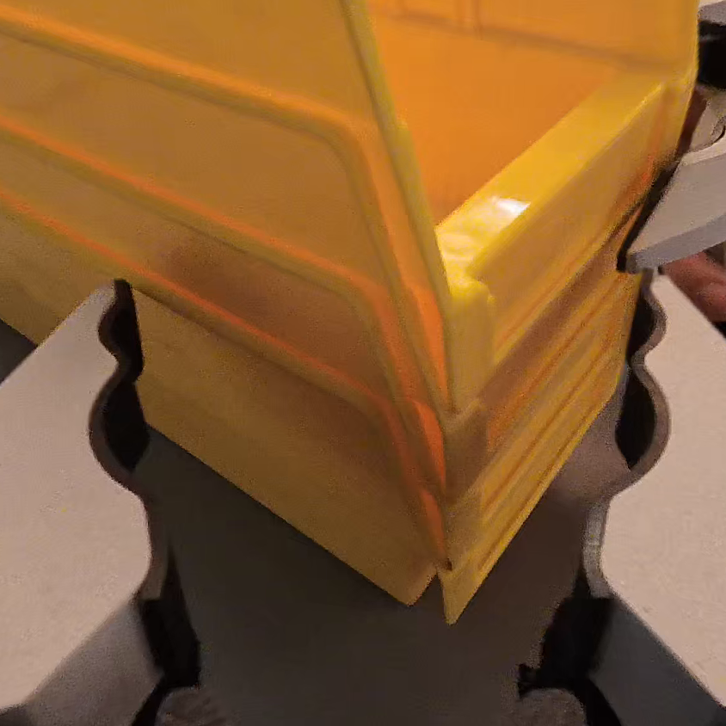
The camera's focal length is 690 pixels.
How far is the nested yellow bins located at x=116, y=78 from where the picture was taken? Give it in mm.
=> 110 mm
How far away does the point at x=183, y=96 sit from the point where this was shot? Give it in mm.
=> 102 mm
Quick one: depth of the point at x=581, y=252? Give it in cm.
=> 13.8 cm
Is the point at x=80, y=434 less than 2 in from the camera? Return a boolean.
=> false
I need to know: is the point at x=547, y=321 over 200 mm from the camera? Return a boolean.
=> false
